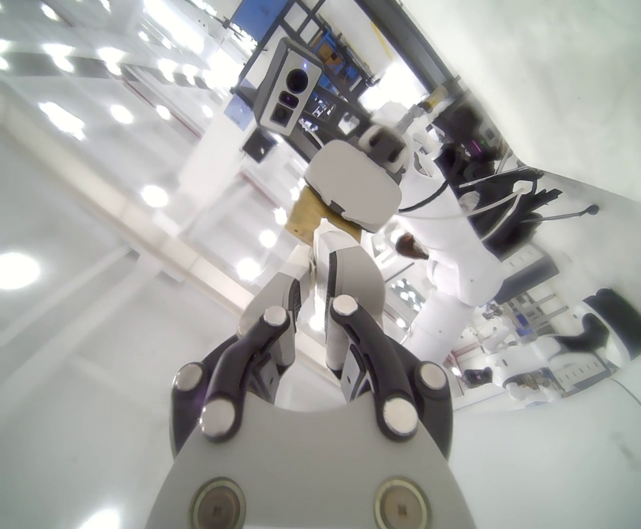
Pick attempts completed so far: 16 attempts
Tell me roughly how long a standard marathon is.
About 42 kilometres
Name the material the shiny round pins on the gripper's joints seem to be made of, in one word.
Metal
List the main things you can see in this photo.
I can see a grey and black gripper, a tan object by its fingertips, a camera-like device with dark lenses, white robot arms, cables and bright ceiling lights.
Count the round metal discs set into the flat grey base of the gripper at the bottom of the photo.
There are two round metal discs in the base.
Do you think point (x=325, y=270) or the spot located at (x=307, y=216) is closer to the camera?
point (x=325, y=270)
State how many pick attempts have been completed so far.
So far, 16 pick attempts have been completed.
